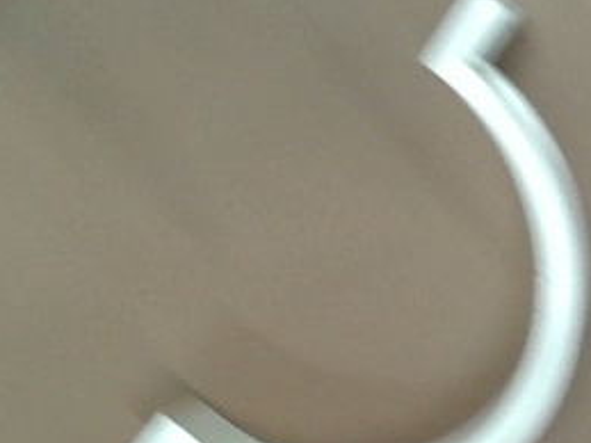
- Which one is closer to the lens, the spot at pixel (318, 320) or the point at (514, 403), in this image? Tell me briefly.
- The point at (514, 403) is closer to the camera.
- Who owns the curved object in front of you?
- I can't tell from the picture who owns it.
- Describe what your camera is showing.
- A blurry view of a plain brownish surface, with a curved white or silvery piece arcing around the right side and bottom of the image.
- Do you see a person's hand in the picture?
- No, there is no hand in view.
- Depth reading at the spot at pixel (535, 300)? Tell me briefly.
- Depth: 27.2 centimeters.
